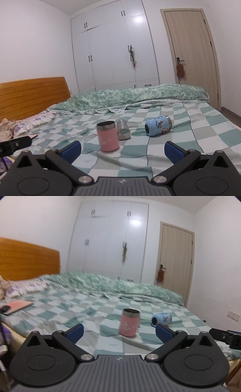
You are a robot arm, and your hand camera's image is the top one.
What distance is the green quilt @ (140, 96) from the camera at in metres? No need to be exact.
1.2

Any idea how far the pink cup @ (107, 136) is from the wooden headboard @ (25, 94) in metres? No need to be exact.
1.6

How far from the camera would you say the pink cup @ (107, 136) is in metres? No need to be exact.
0.5

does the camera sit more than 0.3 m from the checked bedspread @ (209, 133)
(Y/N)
Y

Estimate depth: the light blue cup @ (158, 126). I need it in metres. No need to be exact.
0.5

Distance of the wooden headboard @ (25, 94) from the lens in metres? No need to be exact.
1.4

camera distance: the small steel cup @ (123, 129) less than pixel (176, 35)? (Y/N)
Y

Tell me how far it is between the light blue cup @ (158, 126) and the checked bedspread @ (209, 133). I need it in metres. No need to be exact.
0.2

